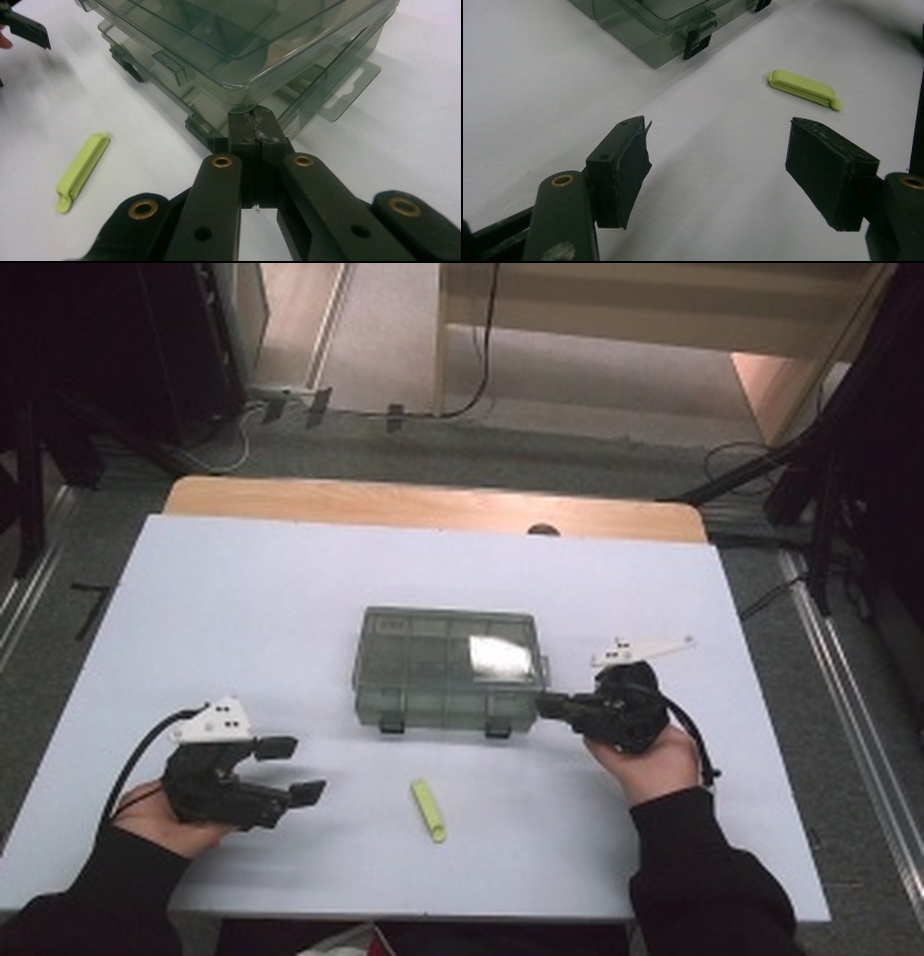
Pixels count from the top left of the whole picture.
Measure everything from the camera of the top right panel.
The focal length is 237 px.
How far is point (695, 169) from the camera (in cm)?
14.0
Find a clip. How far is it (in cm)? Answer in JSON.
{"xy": [804, 90], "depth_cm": 18.8}
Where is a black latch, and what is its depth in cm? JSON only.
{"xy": [697, 41], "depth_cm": 16.7}
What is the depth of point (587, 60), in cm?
16.1
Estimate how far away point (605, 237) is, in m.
0.111
